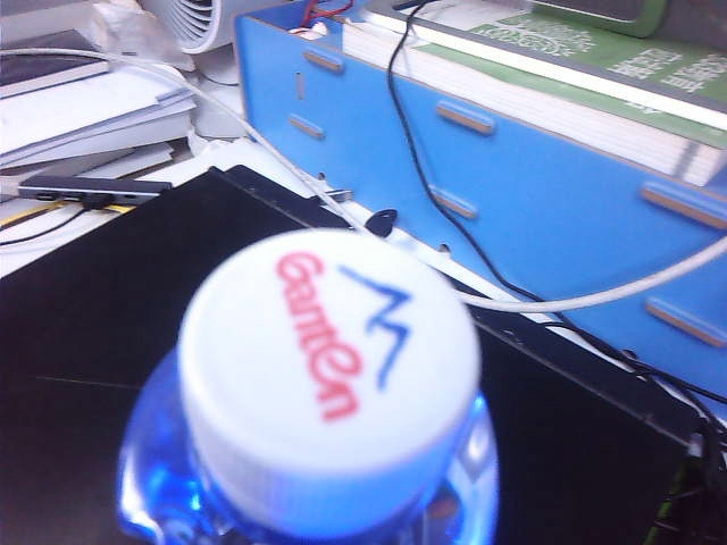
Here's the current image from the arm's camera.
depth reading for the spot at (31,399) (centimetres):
26
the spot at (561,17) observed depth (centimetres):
41
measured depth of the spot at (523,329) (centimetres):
30
